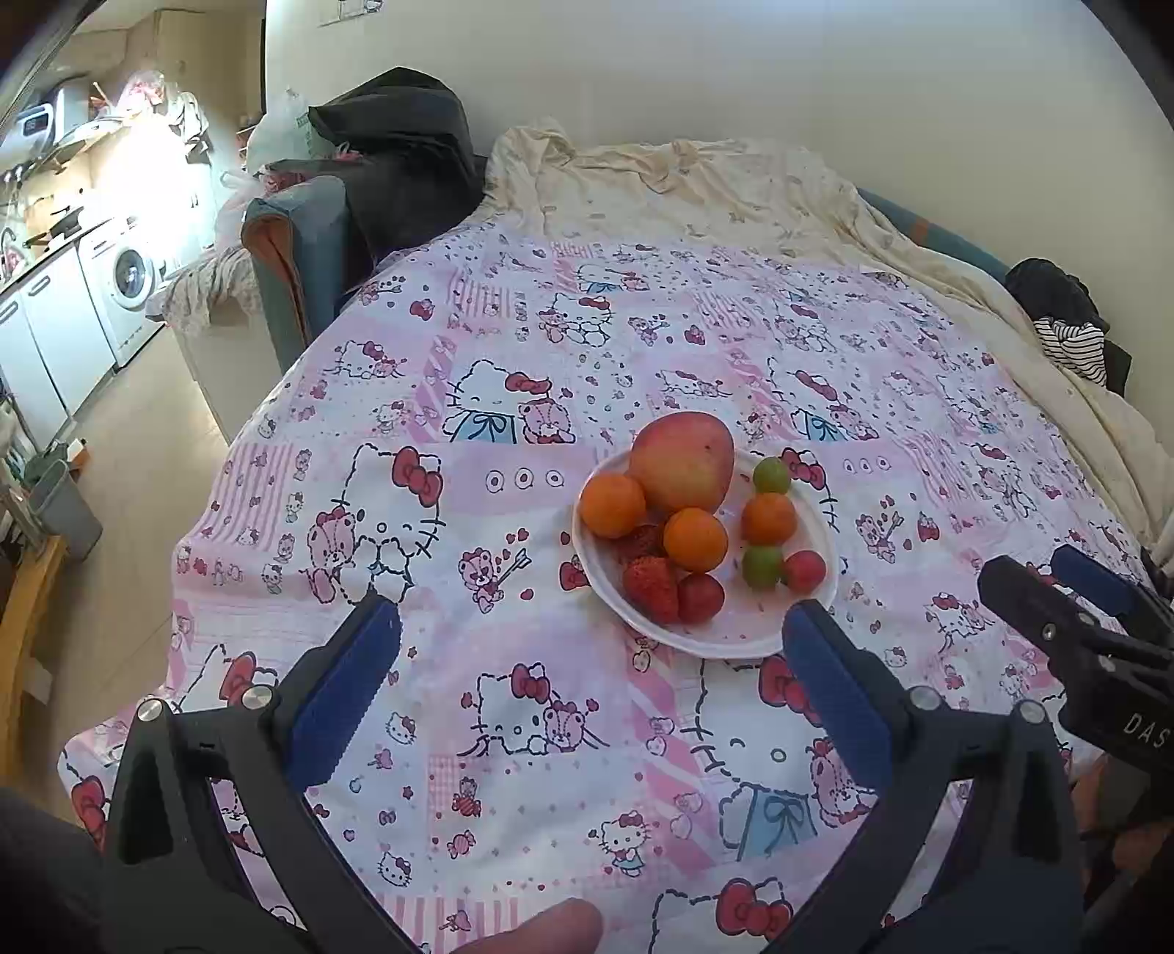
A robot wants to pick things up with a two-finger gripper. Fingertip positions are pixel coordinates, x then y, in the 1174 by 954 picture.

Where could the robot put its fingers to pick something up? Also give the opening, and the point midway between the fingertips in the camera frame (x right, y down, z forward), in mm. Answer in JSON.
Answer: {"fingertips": [[790, 607], [803, 541]], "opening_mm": 60, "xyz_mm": [145, 71, 287]}

